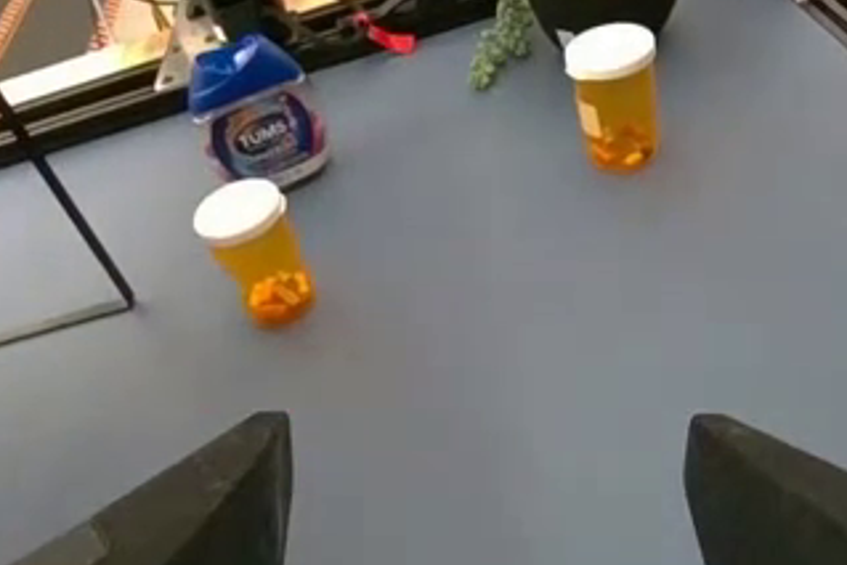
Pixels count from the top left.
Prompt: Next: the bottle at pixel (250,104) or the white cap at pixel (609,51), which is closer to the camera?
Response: The white cap.

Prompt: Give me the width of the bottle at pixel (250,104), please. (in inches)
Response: 2.5 inches.

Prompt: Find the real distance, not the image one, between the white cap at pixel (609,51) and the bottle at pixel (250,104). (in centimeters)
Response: 20.7 centimeters.

